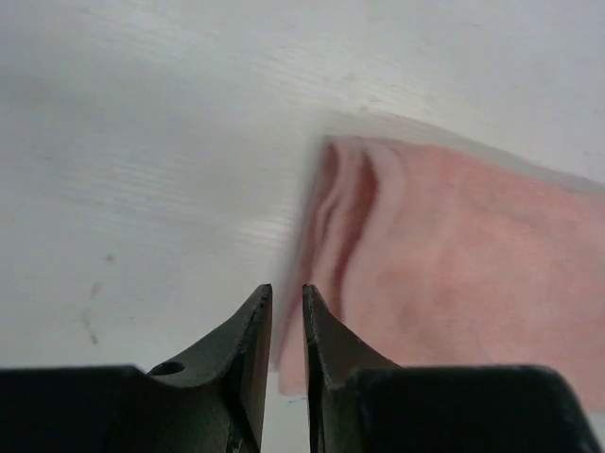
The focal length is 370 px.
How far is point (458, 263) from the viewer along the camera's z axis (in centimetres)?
25.1

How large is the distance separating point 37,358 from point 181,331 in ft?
0.274

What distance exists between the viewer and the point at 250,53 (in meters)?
0.182

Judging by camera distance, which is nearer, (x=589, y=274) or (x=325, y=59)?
(x=325, y=59)

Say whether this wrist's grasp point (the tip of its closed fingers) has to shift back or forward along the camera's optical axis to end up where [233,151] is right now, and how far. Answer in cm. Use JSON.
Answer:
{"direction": "forward", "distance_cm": 4.9}

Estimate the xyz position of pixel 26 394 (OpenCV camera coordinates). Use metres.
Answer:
(-0.025, 0.015, 0.032)

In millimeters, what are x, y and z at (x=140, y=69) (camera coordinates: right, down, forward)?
(-81, -77, 175)

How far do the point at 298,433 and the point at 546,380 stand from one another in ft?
0.930

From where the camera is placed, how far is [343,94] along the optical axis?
0.650ft

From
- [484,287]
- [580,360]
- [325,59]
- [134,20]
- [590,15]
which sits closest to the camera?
[134,20]

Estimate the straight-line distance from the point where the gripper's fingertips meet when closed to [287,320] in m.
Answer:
0.095

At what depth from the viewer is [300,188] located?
0.211 m

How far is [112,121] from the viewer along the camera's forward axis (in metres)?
0.180

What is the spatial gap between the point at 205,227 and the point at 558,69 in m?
0.228

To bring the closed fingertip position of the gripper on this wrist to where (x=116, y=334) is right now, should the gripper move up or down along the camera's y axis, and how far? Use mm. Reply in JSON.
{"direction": "down", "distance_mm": 39}

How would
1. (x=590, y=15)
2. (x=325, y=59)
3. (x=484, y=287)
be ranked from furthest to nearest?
1. (x=484, y=287)
2. (x=590, y=15)
3. (x=325, y=59)

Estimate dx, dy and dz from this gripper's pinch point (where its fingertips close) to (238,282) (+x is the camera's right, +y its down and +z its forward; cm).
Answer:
(-3.4, 0.8, 7.6)

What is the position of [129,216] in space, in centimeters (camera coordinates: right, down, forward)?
(-9.7, -0.7, 19.8)

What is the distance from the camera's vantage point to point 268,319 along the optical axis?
4.78 inches

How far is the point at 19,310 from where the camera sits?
203 mm

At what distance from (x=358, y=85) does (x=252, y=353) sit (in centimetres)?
16.1

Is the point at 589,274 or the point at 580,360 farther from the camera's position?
the point at 580,360

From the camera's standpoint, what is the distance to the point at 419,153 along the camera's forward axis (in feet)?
0.708

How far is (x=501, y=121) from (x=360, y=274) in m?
0.127

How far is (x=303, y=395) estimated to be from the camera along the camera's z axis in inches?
10.46

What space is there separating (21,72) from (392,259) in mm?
216

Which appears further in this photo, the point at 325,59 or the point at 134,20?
the point at 325,59
